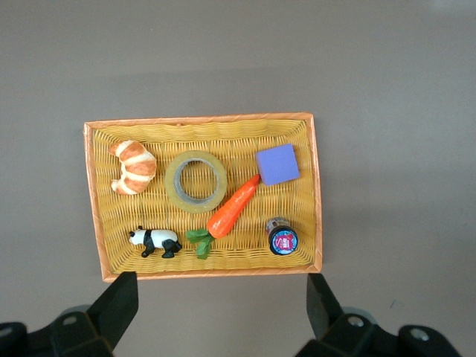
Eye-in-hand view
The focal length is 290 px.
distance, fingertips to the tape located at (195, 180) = 0.408 m
